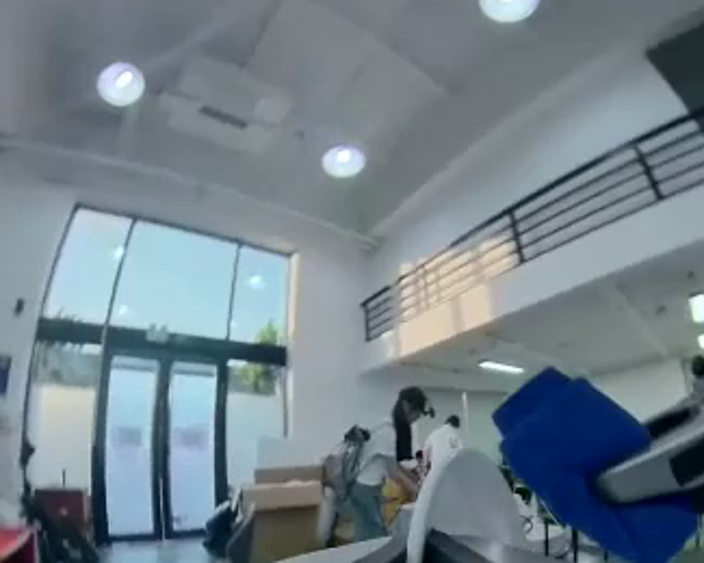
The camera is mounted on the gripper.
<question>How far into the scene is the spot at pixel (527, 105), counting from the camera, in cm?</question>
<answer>Approximately 395.4 cm.</answer>
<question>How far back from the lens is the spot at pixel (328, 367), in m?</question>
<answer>Estimated at 4.896 m.</answer>
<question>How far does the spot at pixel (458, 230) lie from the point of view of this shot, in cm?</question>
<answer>Looks like 443.8 cm.</answer>
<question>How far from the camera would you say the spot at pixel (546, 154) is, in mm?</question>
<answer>3577 mm or so.</answer>
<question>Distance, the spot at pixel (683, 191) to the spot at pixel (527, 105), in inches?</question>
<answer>~100.0 in</answer>
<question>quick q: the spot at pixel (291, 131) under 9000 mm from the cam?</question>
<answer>Yes</answer>
